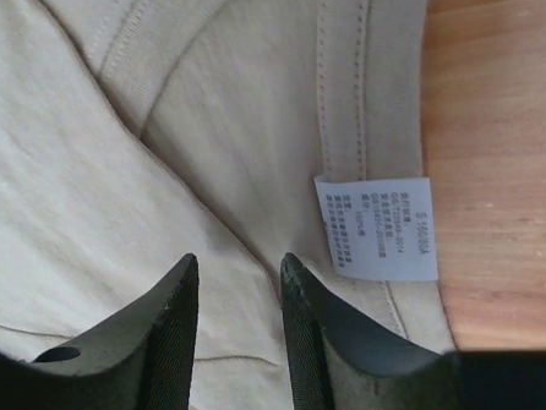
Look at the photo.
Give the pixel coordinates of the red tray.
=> I can't spot any red tray.
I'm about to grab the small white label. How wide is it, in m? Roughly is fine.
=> about 0.03 m
